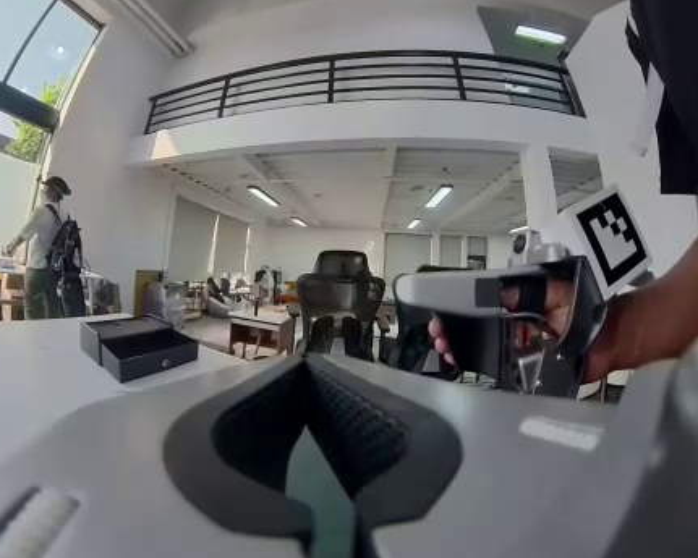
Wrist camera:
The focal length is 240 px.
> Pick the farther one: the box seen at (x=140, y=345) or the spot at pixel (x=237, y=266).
I'd go with the spot at pixel (x=237, y=266).
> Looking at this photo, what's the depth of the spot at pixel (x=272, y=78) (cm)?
I'd say 254.7 cm.
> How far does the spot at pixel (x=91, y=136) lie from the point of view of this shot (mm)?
It's 1950 mm away.
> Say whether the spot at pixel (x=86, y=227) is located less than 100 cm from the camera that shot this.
No.
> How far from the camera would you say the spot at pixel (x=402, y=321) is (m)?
Depth: 1.624 m.
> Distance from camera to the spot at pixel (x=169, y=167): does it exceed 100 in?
Yes.
